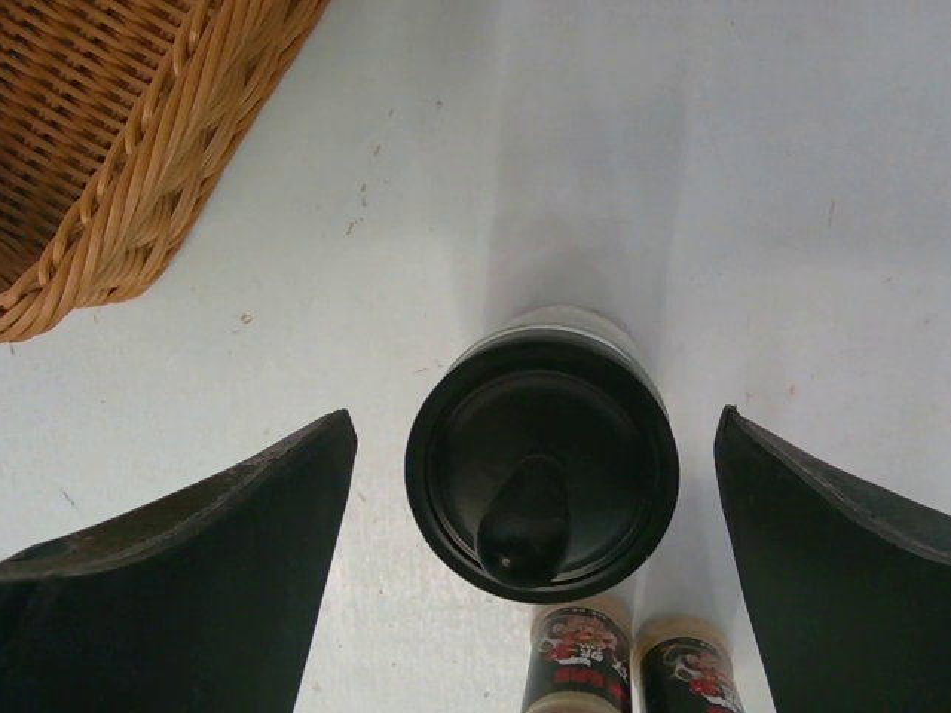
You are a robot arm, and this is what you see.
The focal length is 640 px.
Input: Which way, and how far, should the hand shift sideways to be centered on the brown basket seen at (85,100)?
[A] right 17.1 cm
[B] left 17.1 cm
Output: B
Input: tcp to the brown basket seen at (85,100) along the approach axis, how far
[A] 28.9 cm
[B] 14.7 cm
[C] 111.4 cm
[D] 56.7 cm
Output: B
